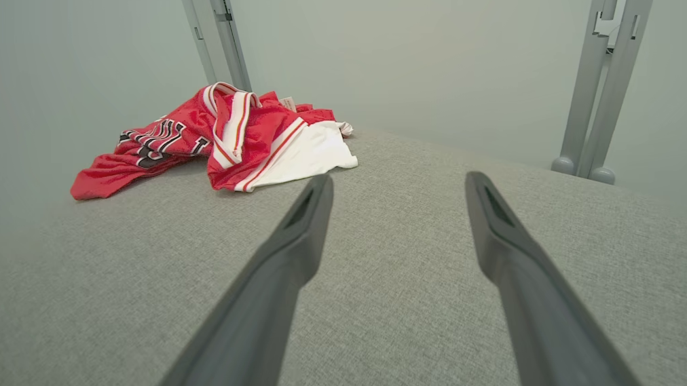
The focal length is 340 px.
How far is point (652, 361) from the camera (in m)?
0.18
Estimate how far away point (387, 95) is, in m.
0.83
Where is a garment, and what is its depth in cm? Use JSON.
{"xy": [268, 144], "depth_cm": 39.9}
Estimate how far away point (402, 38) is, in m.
0.74
